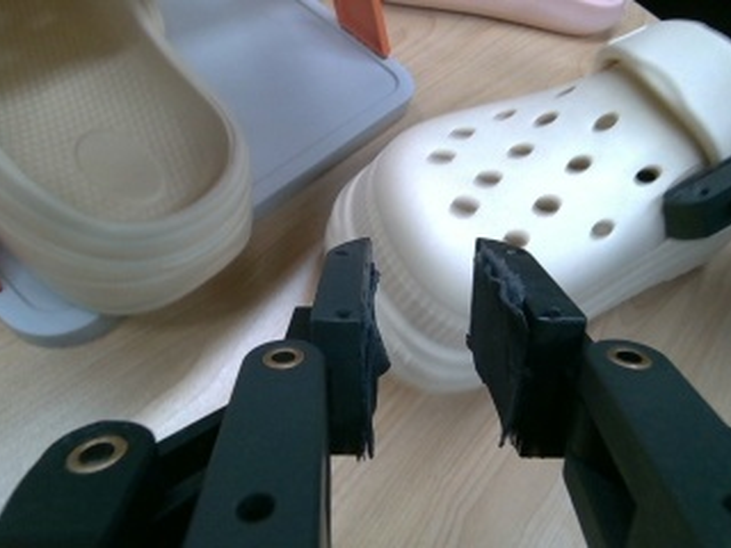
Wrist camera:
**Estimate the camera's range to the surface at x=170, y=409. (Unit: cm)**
In camera coordinates, the surface at x=170, y=409 has a depth of 18.7 cm.

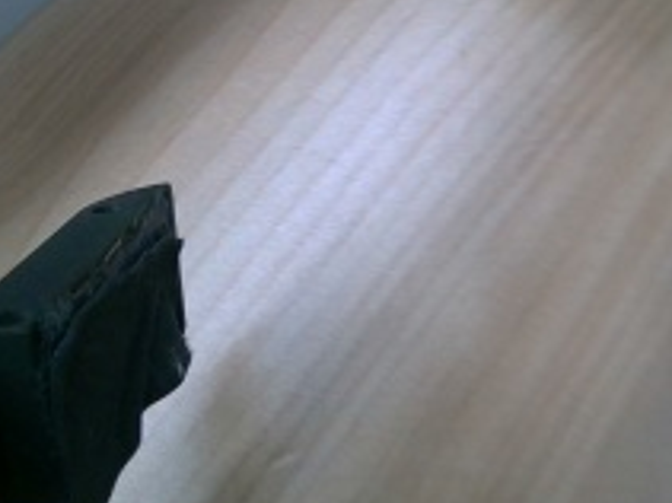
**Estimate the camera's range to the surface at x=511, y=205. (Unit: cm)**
In camera coordinates, the surface at x=511, y=205 has a depth of 14.3 cm.

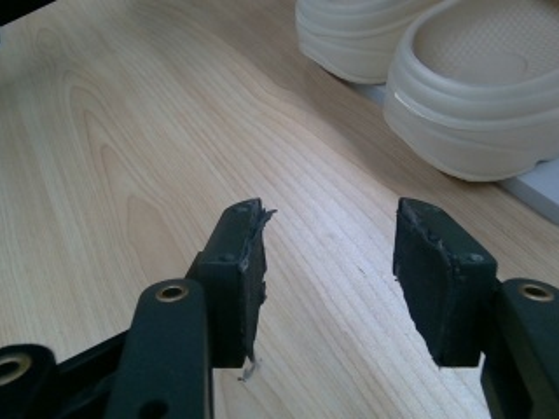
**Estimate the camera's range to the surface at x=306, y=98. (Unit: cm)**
In camera coordinates, the surface at x=306, y=98 has a depth of 26.2 cm.

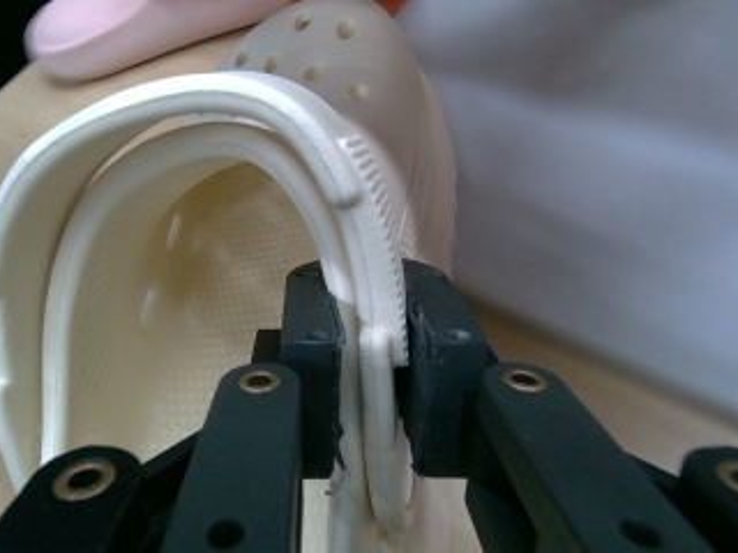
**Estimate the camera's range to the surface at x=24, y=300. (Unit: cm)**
In camera coordinates, the surface at x=24, y=300 has a depth of 10.0 cm.

